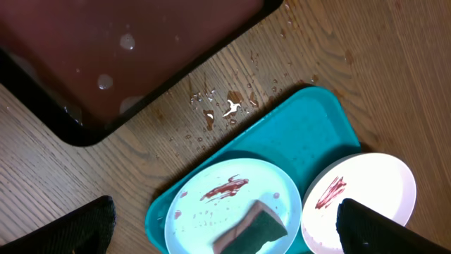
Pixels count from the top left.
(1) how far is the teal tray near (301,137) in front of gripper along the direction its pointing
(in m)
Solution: 0.209m more.
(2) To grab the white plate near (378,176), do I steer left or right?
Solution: From what I can see, right.
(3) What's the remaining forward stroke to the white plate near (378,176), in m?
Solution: 0.208m forward.
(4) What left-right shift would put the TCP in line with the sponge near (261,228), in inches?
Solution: Probably 1.9in right.
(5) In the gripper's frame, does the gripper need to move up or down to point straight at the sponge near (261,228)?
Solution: Move down.
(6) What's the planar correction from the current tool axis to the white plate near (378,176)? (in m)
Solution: Shift 0.232m right and 0.147m down.
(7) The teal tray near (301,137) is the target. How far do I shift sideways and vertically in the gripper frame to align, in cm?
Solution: Go 10.4cm right and 7.9cm down.
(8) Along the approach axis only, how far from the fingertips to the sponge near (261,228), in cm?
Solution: 14.3cm or so.
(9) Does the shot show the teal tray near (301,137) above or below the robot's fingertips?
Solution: The teal tray near (301,137) appears above the robot's fingertips in the shot.
